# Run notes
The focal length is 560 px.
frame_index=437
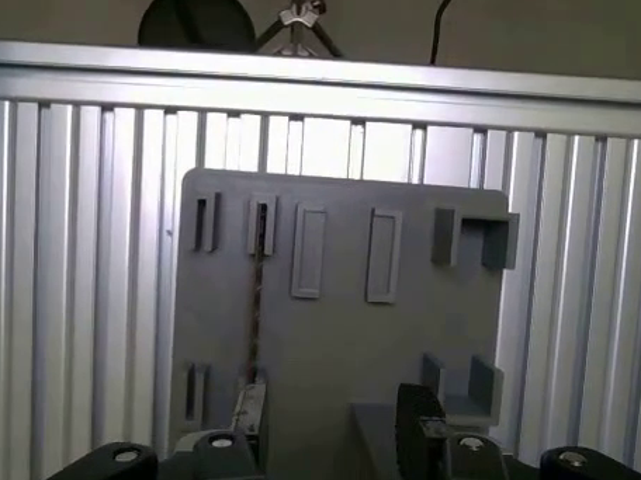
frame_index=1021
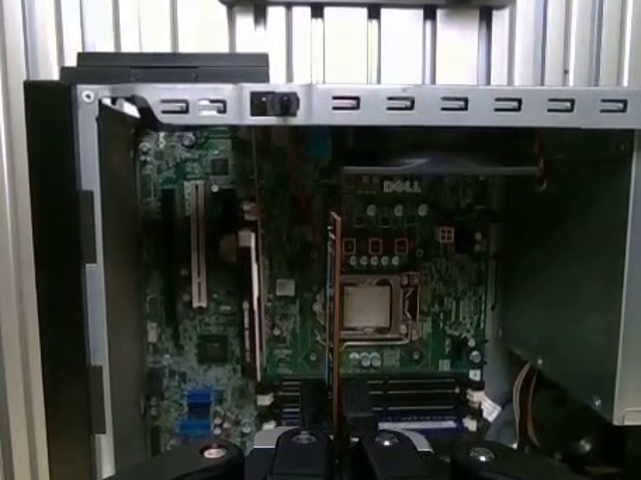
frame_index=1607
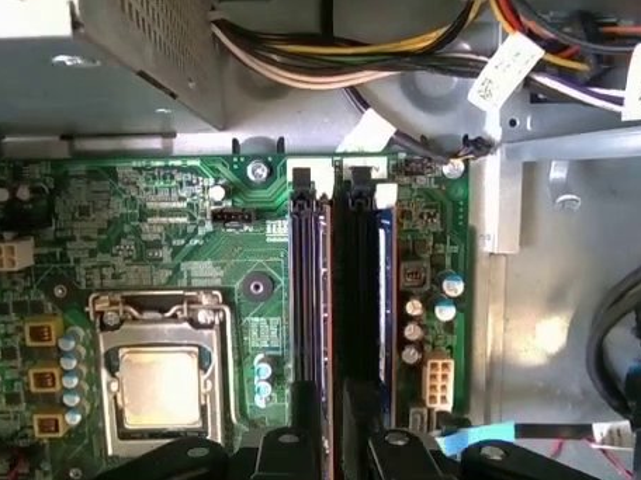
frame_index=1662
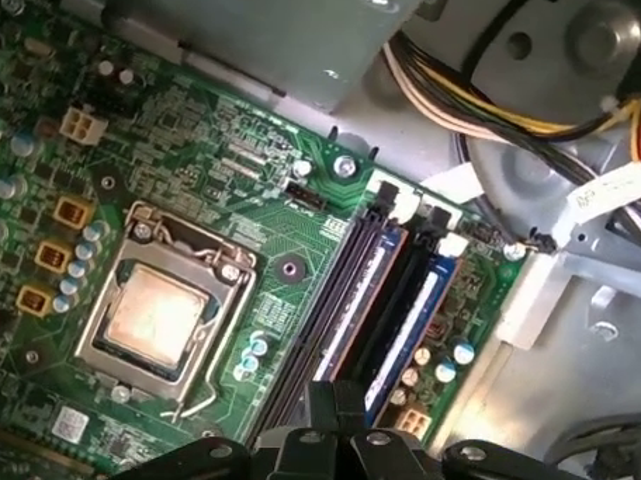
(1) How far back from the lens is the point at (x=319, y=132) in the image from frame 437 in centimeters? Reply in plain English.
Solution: From where the picture was taken, the point at (x=319, y=132) in the image from frame 437 is about 35.5 cm away.
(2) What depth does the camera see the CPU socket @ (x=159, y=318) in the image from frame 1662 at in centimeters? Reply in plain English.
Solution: From where the picture was taken, the CPU socket @ (x=159, y=318) in the image from frame 1662 is about 20.5 cm away.
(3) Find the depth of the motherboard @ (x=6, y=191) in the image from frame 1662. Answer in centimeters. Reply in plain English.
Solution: The range from the camera to the motherboard @ (x=6, y=191) in the image from frame 1662 is 19.1 cm.
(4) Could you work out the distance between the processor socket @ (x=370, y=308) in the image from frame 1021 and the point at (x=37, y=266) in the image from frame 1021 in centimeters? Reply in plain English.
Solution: As the crow flies, the processor socket @ (x=370, y=308) in the image from frame 1021 to the point at (x=37, y=266) in the image from frame 1021 is 23.0 cm.
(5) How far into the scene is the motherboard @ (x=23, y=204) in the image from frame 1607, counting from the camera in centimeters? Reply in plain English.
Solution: The z-distance from the camera to the motherboard @ (x=23, y=204) in the image from frame 1607 is 19.9 cm.
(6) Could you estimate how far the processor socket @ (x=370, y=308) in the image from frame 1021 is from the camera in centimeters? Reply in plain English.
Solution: The camera depth at the processor socket @ (x=370, y=308) in the image from frame 1021 is 39.3 cm.
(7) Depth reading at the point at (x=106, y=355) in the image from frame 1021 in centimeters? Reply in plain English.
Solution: From where the picture was taken, the point at (x=106, y=355) in the image from frame 1021 is about 23.9 cm away.
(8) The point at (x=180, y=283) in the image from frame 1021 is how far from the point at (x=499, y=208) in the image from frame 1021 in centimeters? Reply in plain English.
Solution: The segment joining the point at (x=499, y=208) in the image from frame 1021 and the point at (x=180, y=283) in the image from frame 1021 has a length of 23.1 cm.
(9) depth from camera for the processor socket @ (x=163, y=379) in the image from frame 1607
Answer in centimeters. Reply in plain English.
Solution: The depth of the processor socket @ (x=163, y=379) in the image from frame 1607 is 20.7 cm.
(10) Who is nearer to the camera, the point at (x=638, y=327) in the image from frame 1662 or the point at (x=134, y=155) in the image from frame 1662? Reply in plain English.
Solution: Comparing how far the point at (x=638, y=327) in the image from frame 1662 and the point at (x=134, y=155) in the image from frame 1662 are from the camera, the nearer is the point at (x=134, y=155) in the image from frame 1662.
